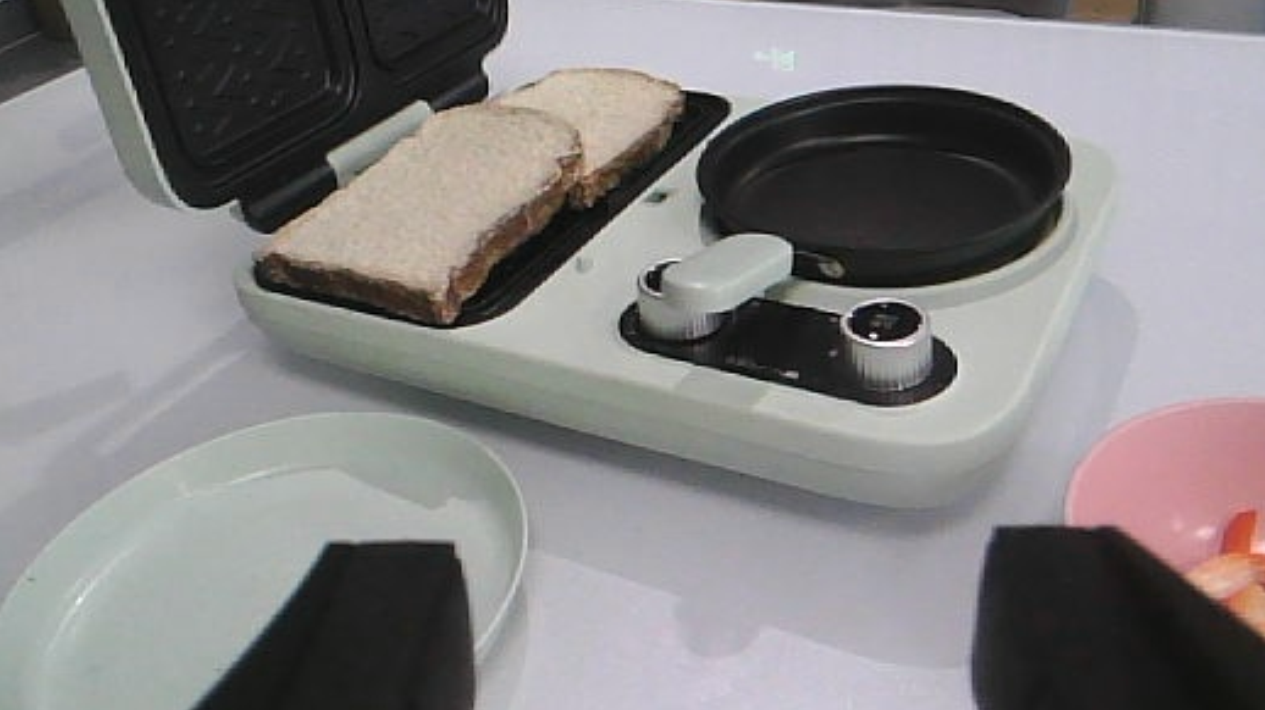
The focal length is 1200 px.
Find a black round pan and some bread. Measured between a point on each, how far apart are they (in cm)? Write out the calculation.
Black round pan: at (892, 184), depth ≈ 56.1 cm
Bread: at (411, 237), depth ≈ 50.4 cm
Offset across the image ≈ 21.3 cm
Depth offset = 56.1 - 50.4 = 5.7 cm
Distance = √(offset across the image² + depth offset²) = √(21.3² + 5.7²) = 22.0 cm
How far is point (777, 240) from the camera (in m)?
0.452
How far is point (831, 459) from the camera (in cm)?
41.0
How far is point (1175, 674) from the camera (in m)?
0.084
